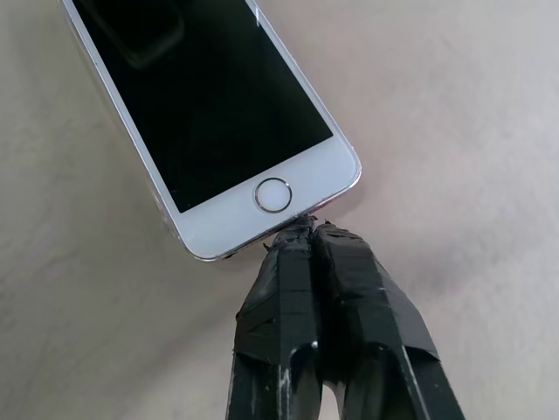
- I'm trying to figure out how much farther back the surface at (417, 108) is than the round home button at (273, 193). Any idea? Round it.
- 1 inch behind.
- I'd like the distance from the camera to the surface at (163, 349). Round it.
- 4 inches, roughly.
- quick q: the surface at (509, 269) under 8.7 inches from the cam?
- Yes.
- What's the spatial distance between the surface at (417, 108) and the surface at (163, 349)? Round it.
- Roughly 5 inches in a straight line.
- From the camera, how far is the surface at (85, 280)? Round it.
- Estimated at 4 inches.
- What is the distance between the camera and the surface at (299, 129)? Round it.
- It's 4 inches away.
- Depth estimate for the surface at (65, 362), please. Round it.
- The surface at (65, 362) sits about 4 inches away.
- How far from the surface at (509, 269) is the round home button at (273, 193)? Round it.
- 3 inches
